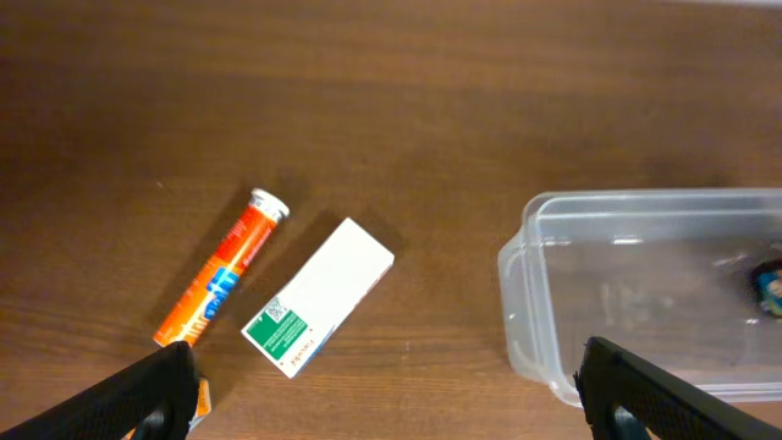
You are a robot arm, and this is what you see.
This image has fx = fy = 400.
Looking through the camera, the container near x=628, y=263 is about 0.356 meters away.
The left/right gap between the gripper fingers and the container near x=628, y=263 measures 0.214 meters to the right.
